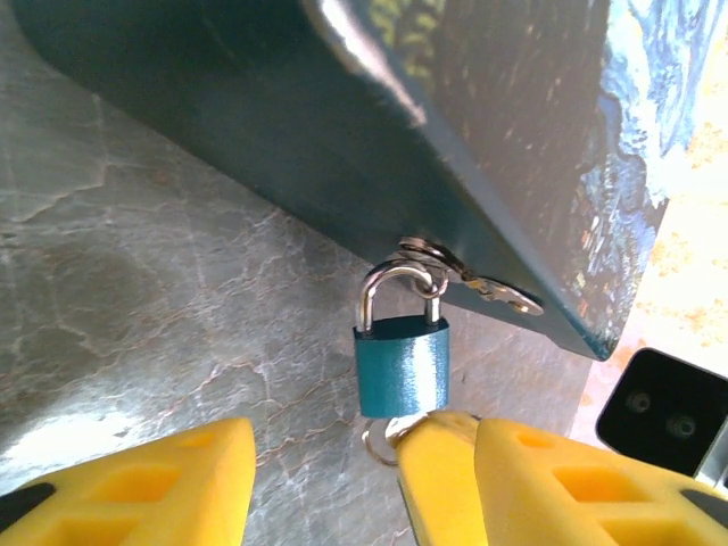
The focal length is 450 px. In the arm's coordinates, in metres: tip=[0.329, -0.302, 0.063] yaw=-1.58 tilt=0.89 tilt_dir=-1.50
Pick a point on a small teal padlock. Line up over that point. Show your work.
Small teal padlock: pixel (403, 352)
Where the gripper would land: (226, 358)
Gap right in the image ≈ 0.024 m
Gap up in the image ≈ 0.006 m
Image right, in the arm's axes = (cos(yaw), sin(yaw)) = (cos(-1.58), sin(-1.58)) = (-0.009, -1.000)
Image up, in the arm's axes = (-sin(yaw), cos(yaw)) = (1.000, -0.009)
Move = gap right × image right + gap up × image up = 0.024 × (-0.009, -1.000) + 0.006 × (1.000, -0.009) = (0.006, -0.024) m
Target = tip + move = (0.329, -0.302) + (0.006, -0.024) = (0.335, -0.326) m
Distance to move = √(0.006² + (-0.024)²) = 0.025 m
Lined up before the move (within 0.02 m)? 0.025 ≥ 0.02, so no
